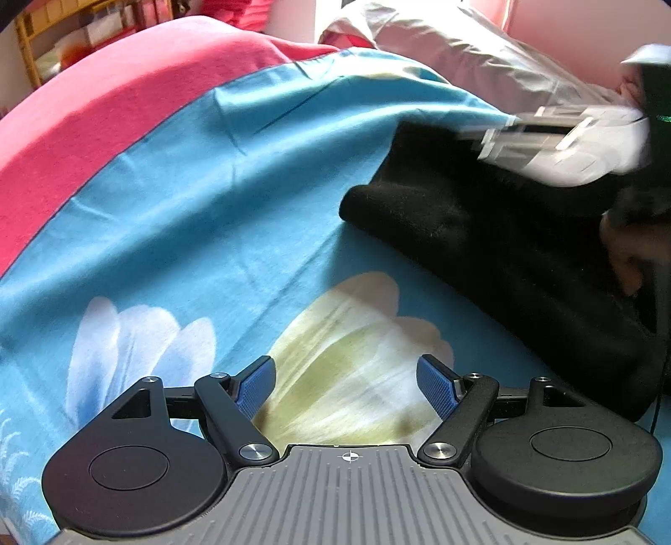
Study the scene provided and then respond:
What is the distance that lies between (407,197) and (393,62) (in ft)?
0.850

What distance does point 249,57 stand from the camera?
256 mm

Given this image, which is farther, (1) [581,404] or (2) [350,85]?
(2) [350,85]

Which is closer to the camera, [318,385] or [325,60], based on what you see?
[318,385]

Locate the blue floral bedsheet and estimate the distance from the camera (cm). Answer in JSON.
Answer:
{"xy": [210, 201], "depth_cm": 20.4}

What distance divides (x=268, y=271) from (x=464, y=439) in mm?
165

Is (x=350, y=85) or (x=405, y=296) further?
(x=350, y=85)

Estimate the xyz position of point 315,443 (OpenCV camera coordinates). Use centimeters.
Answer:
(-1.6, 8.6, 15.2)

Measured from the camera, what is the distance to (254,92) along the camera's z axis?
0.837 ft

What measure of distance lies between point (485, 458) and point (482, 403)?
30 mm

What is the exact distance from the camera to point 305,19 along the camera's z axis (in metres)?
1.218

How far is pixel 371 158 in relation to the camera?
25.4cm

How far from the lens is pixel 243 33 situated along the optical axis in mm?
265

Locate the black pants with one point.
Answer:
[503,235]

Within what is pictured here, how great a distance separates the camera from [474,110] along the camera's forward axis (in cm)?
30.0

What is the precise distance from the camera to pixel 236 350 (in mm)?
174

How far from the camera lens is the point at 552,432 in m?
0.057

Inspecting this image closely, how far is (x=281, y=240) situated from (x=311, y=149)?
0.277ft

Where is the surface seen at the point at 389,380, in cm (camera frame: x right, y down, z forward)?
(2.6, 5.6, 17.6)
